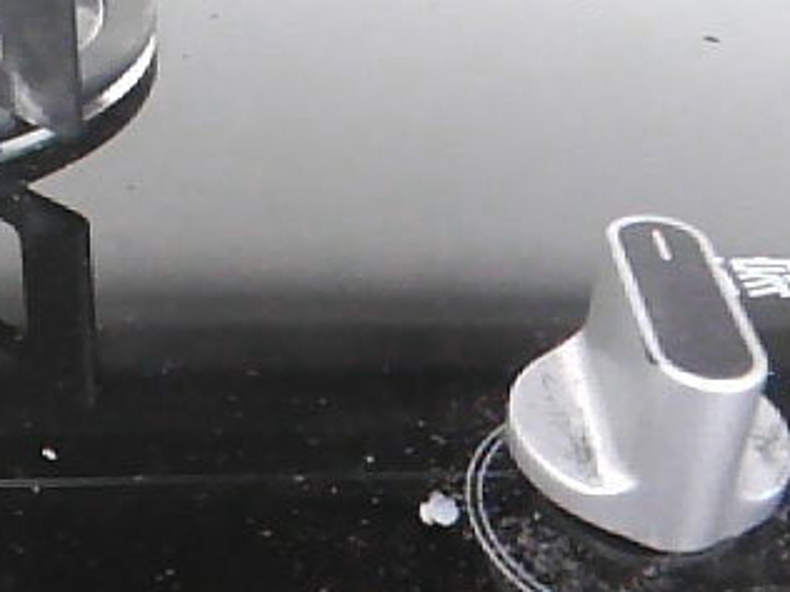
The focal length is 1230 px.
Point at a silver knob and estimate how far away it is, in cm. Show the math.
Location: (648, 428)
Edges: (597, 522), (736, 294)
Span in the image = sqrt((736 - 597)^2 + (522 - 294)^2) = 267 px
Actual span: about 3.7 cm
Depth = focal length * actual span / span in the image = 1230 * 3.7 / 267 = 17.0 cm
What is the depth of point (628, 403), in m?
0.17
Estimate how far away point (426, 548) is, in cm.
18.0
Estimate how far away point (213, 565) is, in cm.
17.5
